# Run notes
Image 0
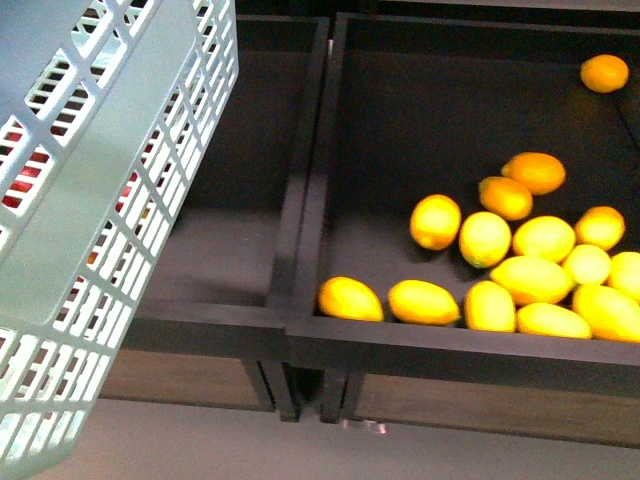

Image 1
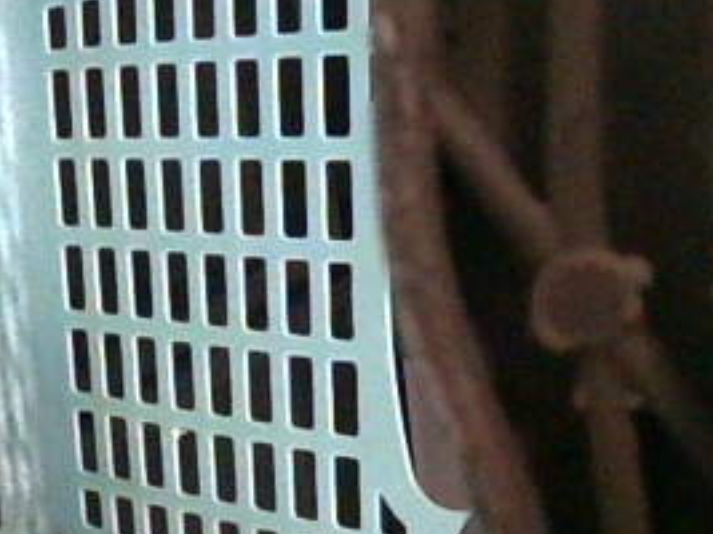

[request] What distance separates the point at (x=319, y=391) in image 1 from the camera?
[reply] 31.3 cm.
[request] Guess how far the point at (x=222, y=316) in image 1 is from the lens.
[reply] The point at (x=222, y=316) in image 1 sits about 32.9 cm away.
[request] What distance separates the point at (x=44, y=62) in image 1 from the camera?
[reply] 35.0 cm.
